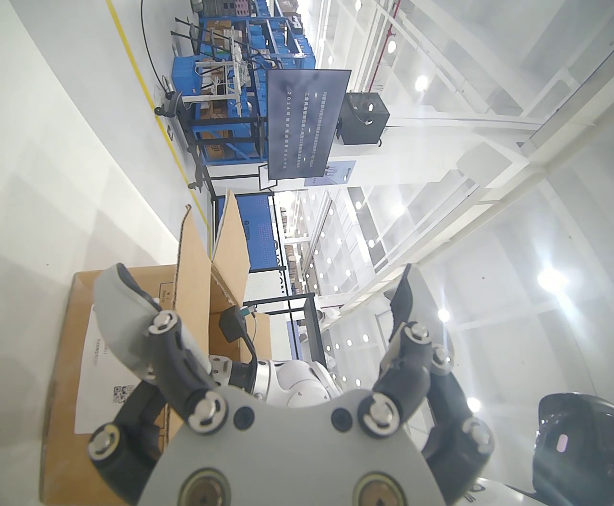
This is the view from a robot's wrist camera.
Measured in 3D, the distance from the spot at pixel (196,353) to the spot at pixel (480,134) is 5.2 meters.
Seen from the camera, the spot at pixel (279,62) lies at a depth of 3.4 meters.
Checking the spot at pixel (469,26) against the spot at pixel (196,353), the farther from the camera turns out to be the spot at pixel (469,26).
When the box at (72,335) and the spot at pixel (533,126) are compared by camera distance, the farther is the spot at pixel (533,126).
